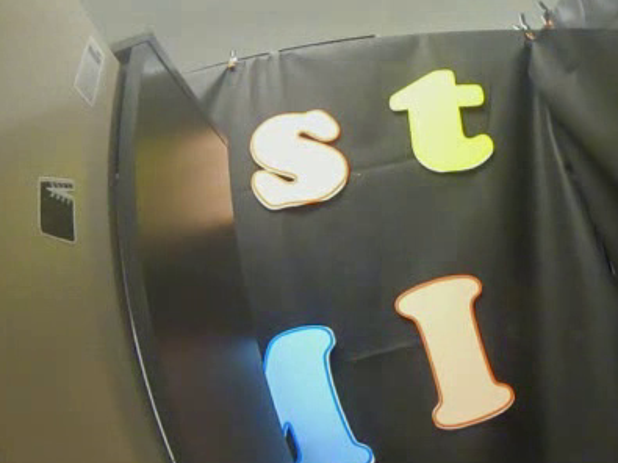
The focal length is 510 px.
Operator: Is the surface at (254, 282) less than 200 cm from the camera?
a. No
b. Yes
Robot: b.
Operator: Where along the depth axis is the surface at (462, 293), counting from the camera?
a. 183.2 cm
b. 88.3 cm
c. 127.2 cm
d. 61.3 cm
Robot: b.
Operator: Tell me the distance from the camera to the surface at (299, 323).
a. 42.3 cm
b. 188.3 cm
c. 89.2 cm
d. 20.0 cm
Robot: c.
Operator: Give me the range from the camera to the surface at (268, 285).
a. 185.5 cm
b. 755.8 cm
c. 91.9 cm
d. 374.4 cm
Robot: c.
